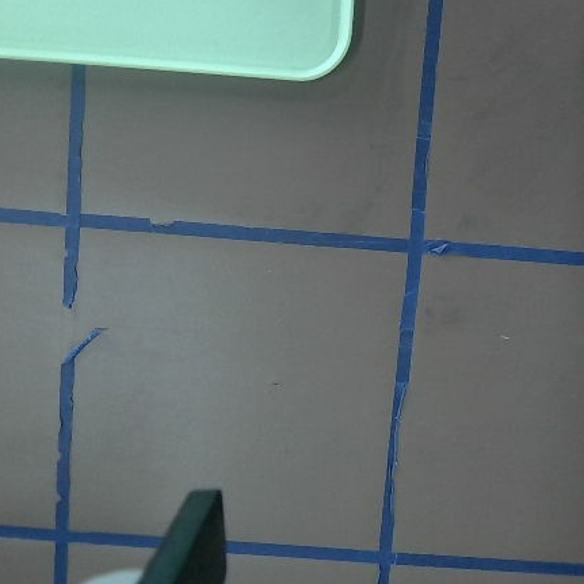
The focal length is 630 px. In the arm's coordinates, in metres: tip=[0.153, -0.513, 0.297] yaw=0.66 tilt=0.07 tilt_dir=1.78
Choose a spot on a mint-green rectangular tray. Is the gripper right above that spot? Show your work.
Mint-green rectangular tray: pixel (236, 11)
Spot straight below the gripper: (373, 335)
Error right in the picture ≈ -0.088 m
Error up in the picture ≈ 0.227 m
Picture right, in the arm's axes = (cos(yaw), sin(yaw)) = (cos(0.66), sin(0.66)) = (0.790, 0.613)
Picture up, in the arm's axes = (-sin(yaw), cos(yaw)) = (-0.613, 0.790)
Move = error right × picture right + error up × picture up = -0.088 × (0.790, 0.613) + 0.227 × (-0.613, 0.790) = (-0.209, 0.125) m
Goal = tip + move = (0.153, -0.513) + (-0.209, 0.125) = (-0.056, -0.388) m
Distance to move = √((-0.209)² + 0.125²) = 0.244 m
Lined up (within 0.02 m)? 0.244 ≥ 0.02, so no
